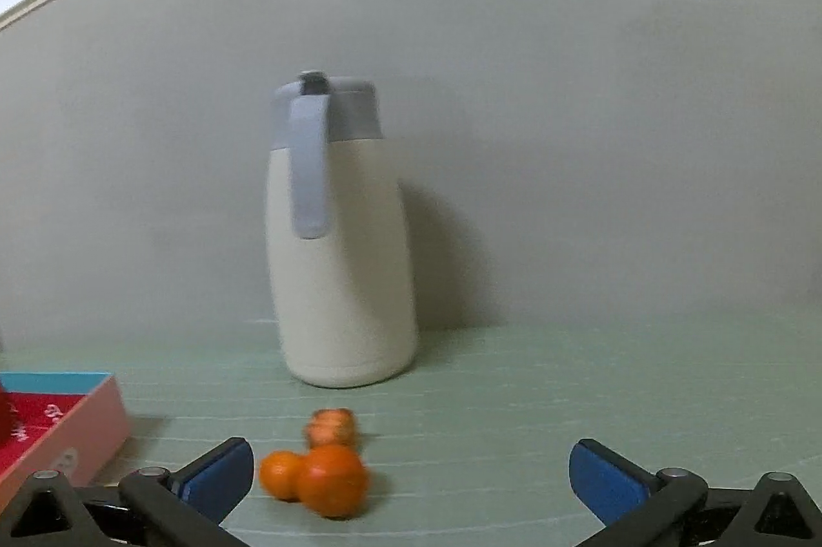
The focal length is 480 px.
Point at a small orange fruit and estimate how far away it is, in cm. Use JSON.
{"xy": [333, 482], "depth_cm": 25.0}
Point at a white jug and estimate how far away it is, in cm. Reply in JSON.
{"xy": [322, 336], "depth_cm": 40.1}
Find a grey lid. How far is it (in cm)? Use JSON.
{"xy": [354, 100], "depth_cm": 35.8}
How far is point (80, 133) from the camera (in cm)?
50.0
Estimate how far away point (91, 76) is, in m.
0.474
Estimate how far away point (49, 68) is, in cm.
46.8
